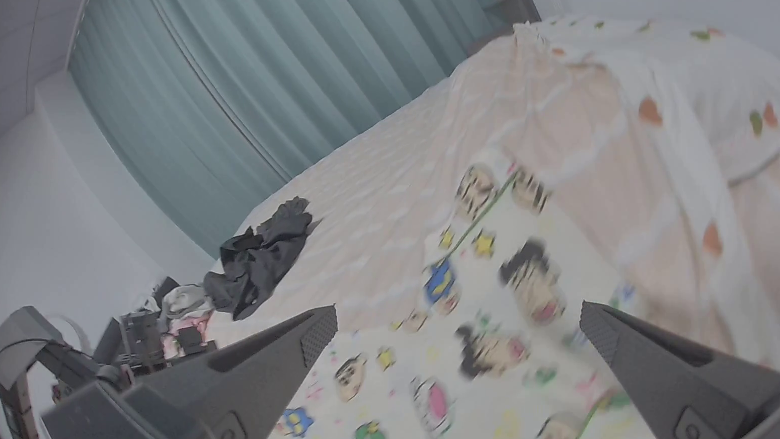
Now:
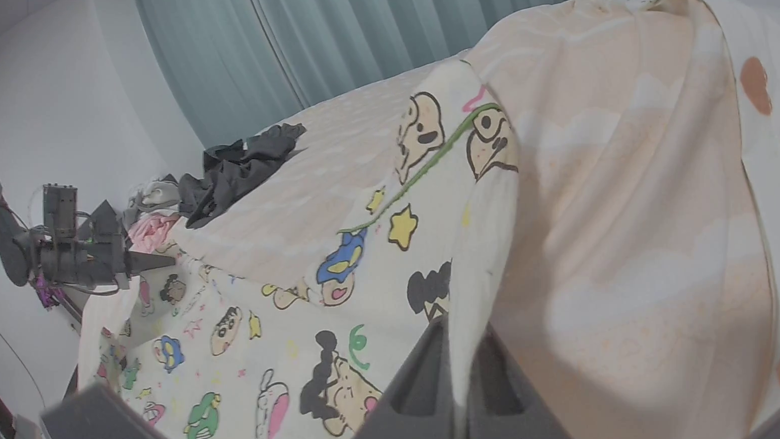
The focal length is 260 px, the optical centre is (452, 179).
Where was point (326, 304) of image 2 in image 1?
[446, 313]
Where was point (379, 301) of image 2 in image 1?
[489, 289]
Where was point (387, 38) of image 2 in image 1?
[349, 95]
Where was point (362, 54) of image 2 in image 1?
[329, 115]
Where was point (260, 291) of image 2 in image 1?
[389, 329]
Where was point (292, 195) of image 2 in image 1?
[341, 260]
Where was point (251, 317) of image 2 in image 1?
[381, 353]
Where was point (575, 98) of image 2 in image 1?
[555, 151]
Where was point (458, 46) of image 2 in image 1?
[417, 87]
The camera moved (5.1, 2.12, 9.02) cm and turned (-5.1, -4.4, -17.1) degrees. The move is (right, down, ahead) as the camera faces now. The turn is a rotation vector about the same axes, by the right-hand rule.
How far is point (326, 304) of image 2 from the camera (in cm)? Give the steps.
In image 1: (446, 313)
Lens distortion: too large to triangulate
Estimated depth ≈ 12.1 cm
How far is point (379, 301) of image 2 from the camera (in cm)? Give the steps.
In image 1: (489, 289)
Lens distortion: too large to triangulate
Estimated depth ≈ 10.4 cm
